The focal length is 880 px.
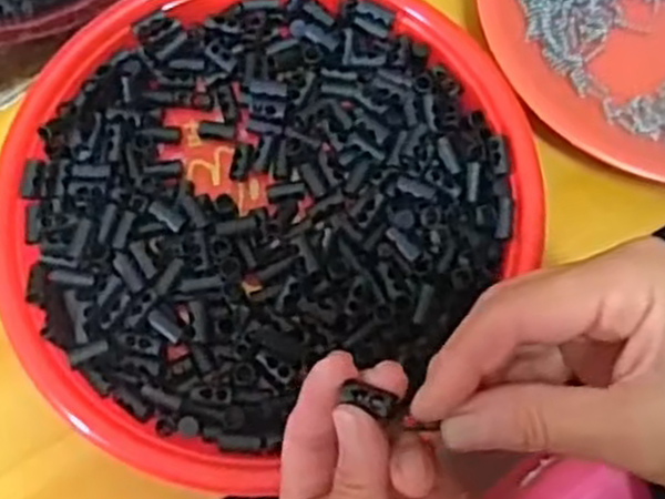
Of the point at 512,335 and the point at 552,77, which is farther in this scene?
the point at 552,77

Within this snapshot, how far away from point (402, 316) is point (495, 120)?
0.101 metres

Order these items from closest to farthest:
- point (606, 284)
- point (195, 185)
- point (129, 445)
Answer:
point (606, 284) < point (129, 445) < point (195, 185)

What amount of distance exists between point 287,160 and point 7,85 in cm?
14.4

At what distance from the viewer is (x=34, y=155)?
1.325ft

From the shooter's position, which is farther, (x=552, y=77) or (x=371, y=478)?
(x=552, y=77)

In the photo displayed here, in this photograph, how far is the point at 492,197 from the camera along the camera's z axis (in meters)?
0.395

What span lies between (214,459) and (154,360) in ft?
0.160

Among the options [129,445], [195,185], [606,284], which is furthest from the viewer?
[195,185]

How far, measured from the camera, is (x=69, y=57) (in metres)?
0.410

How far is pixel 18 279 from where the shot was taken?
0.387 metres

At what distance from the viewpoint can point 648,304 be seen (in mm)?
263

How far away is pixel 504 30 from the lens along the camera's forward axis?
41.2cm

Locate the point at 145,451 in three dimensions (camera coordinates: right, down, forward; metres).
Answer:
(-0.077, 0.083, 0.371)

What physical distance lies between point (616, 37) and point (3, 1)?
0.294 metres

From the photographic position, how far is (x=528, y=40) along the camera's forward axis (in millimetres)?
424

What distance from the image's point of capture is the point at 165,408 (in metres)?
0.377

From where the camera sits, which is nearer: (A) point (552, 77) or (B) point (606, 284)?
(B) point (606, 284)

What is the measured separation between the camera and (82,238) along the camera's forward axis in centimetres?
39.0

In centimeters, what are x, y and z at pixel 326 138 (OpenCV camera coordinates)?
(-0.3, -5.3, 41.4)

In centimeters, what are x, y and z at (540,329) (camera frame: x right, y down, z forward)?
(6.3, 2.4, 27.2)

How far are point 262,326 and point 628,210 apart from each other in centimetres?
18.5

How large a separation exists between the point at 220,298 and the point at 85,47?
13.8 cm
